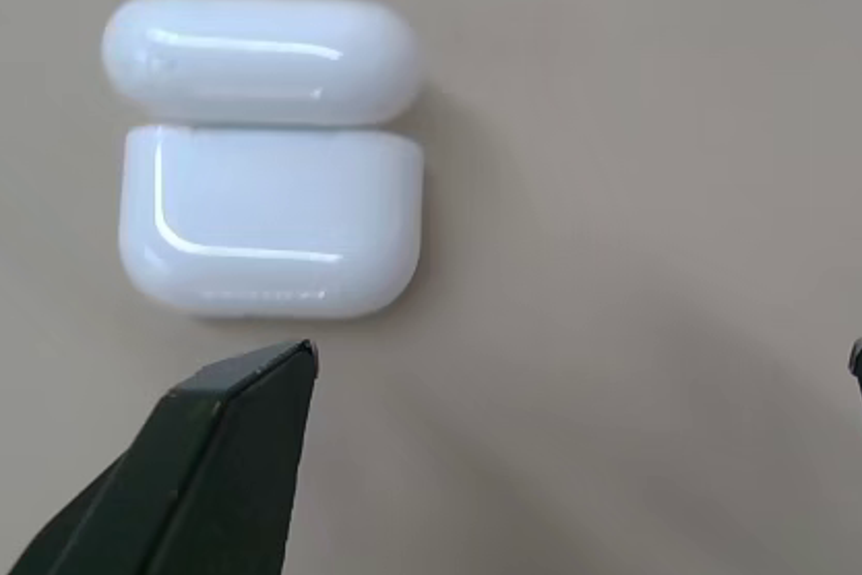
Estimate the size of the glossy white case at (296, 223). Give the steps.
Real size ~ 4.6 cm
Endpoints: (120, 219), (420, 226)
Size in pixels = sqrt((420 - 120)**2 + (226 - 219)**2) = 300 px
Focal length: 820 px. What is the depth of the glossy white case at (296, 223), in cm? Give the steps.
Distance from the camera = focal length * real size / size in pixels = 820 * 4.6 / 300 = 12.6 cm
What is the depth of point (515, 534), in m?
0.12
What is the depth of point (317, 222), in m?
0.13
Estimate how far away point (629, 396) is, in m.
0.14
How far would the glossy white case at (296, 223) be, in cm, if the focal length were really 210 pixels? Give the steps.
Distance from the camera = focal length * real size / size in pixels = 210 * 4.6 / 300 = 3.2 cm
